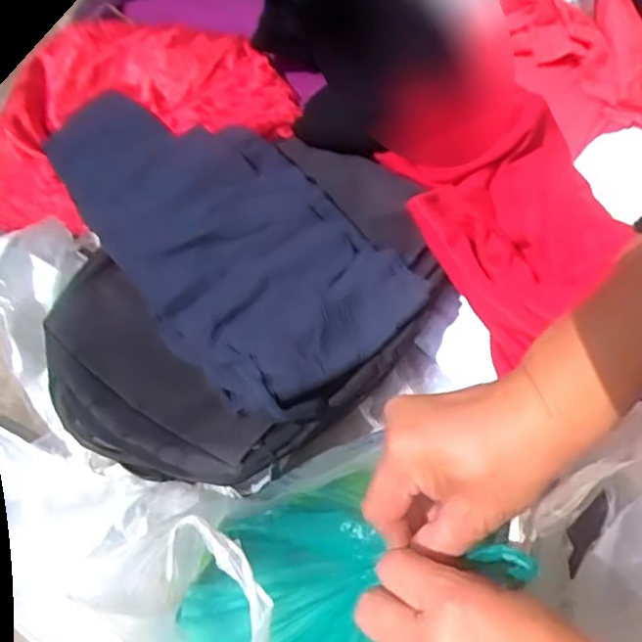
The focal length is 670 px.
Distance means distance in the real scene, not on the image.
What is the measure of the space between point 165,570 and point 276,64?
2.133 feet

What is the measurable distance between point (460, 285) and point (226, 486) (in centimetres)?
30.0

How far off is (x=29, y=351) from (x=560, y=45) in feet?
2.279

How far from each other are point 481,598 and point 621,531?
208mm

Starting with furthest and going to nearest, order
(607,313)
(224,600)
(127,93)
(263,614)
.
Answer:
(127,93) > (224,600) > (263,614) > (607,313)

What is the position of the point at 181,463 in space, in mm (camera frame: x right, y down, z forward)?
(-115, 118, 552)

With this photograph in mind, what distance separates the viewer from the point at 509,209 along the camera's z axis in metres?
0.752

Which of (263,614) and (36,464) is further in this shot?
(36,464)

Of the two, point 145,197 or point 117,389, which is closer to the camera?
point 117,389

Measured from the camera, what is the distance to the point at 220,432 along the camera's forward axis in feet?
1.849

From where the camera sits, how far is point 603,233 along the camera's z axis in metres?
0.667

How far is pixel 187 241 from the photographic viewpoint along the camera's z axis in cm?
64.1

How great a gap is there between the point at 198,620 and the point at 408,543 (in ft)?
0.658

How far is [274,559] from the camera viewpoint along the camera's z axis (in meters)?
0.437

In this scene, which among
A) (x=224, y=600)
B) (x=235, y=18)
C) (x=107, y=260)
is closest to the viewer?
(x=224, y=600)

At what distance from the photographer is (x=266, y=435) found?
0.556 metres

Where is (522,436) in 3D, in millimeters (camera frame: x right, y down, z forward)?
(92, 53, 307)

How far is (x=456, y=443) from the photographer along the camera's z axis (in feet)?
1.027

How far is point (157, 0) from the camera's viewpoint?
35.28 inches

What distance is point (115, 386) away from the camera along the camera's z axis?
23.31 inches

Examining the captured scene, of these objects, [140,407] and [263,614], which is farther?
[140,407]

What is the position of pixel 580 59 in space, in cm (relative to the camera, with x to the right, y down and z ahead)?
(31.2, -31.5, 80.4)

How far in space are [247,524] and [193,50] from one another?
58.5cm
